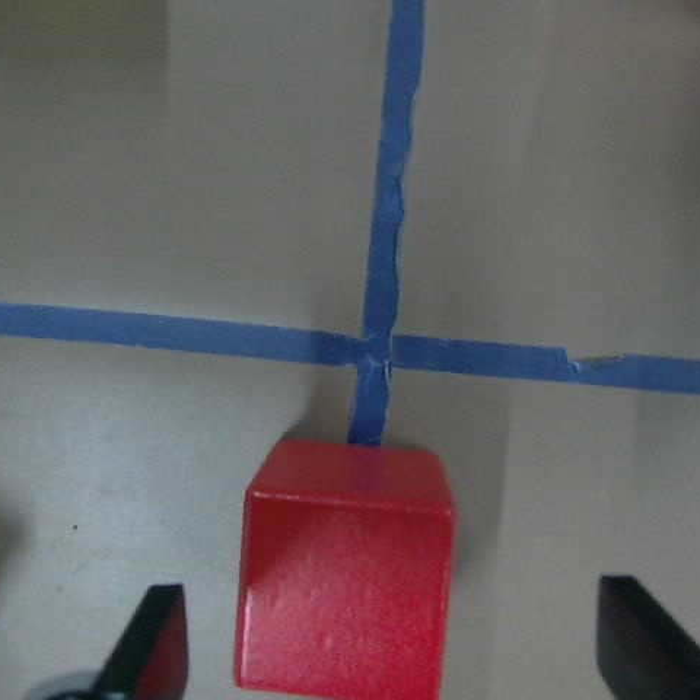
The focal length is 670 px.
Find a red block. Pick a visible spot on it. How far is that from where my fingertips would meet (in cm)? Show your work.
Where the fingertips would meet: at (388, 598), depth ≈ 16.0 cm
Red block: at (349, 525), depth ≈ 15.6 cm
Ahead = object depth − fingertip depth = 15.6 − 16.0 = -0.4 cm
Right of the fingertips ≈ -0.9 cm
Down from the fingertips ≈ -1.8 cm
Straight-line distance = √(ahead² + right² + down²) = √((-0.4)² + (-0.9)² + (-1.8)²) = 2.1 cm
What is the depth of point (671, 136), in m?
0.19
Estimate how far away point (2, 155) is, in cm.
19.7
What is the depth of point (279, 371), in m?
0.20
